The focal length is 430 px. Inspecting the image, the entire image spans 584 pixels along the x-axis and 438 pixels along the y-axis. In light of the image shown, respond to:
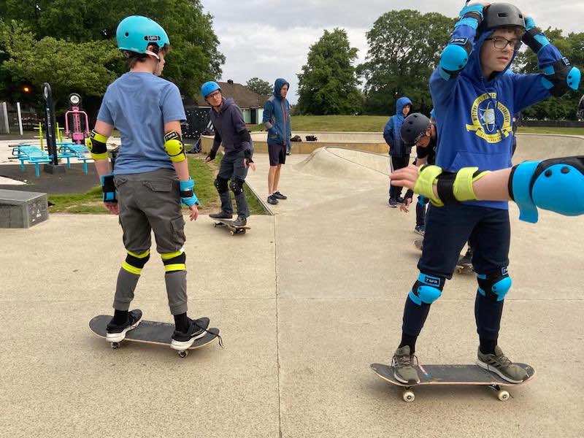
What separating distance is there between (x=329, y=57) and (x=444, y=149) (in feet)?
211

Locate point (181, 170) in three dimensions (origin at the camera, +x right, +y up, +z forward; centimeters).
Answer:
(-71, 31, 277)

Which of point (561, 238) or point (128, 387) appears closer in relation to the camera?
point (128, 387)

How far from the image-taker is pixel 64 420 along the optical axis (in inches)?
89.0

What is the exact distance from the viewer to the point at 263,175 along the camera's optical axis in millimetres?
12008

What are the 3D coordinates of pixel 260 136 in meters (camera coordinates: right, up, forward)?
(-1.82, 4.74, 24.75)

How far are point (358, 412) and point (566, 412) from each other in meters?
1.14

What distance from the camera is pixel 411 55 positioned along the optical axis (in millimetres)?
66375

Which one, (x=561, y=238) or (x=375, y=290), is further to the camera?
(x=561, y=238)

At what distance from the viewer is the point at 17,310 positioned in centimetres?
350

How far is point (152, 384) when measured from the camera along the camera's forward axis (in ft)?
8.54

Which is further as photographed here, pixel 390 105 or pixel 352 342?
pixel 390 105

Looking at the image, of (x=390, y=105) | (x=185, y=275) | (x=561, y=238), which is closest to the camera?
(x=185, y=275)

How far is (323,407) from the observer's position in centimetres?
240

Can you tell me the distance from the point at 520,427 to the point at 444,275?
33.8 inches

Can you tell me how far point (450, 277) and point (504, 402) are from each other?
80cm

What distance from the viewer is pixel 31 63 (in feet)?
103

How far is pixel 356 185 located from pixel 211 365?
25.4 ft

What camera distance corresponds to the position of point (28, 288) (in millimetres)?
3918

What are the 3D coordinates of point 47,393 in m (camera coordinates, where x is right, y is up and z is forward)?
(-1.40, -1.00, 2.48)

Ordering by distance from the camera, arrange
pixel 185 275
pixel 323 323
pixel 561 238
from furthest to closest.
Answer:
1. pixel 561 238
2. pixel 323 323
3. pixel 185 275

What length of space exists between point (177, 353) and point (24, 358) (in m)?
0.98

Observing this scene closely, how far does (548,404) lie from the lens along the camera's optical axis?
2.45 m
